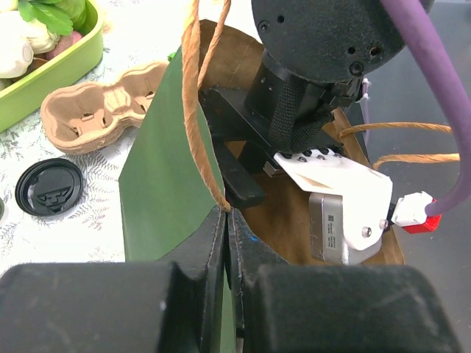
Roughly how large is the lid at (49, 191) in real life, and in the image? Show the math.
Physical span: about 8.5 cm
Opposite edges: (49, 159), (49, 215)
Apparent span = 215 - 159 = 56 px
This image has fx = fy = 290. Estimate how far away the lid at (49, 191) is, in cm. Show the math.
Distance from the camera = focal length * physical span / apparent span = 290 * 8.5 / 56 = 44.0 cm
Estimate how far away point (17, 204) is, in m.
0.40
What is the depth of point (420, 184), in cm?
48.4
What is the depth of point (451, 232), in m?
0.45
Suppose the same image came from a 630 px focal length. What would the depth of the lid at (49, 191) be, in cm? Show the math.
Distance from the camera = focal length * physical span / apparent span = 630 * 8.5 / 56 = 95.6 cm
